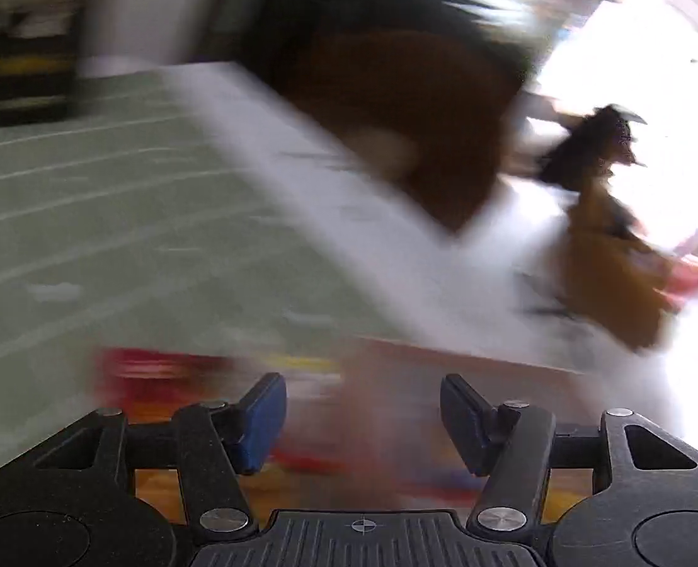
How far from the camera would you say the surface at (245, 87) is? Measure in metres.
~0.508 m.

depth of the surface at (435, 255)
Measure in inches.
~18.1 in.

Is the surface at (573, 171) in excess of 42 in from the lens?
Yes.

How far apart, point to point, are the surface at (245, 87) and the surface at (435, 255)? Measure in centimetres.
~29.1 cm.

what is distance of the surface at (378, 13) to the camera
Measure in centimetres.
~195.1 cm.

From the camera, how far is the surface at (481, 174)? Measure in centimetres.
~88.7 cm.

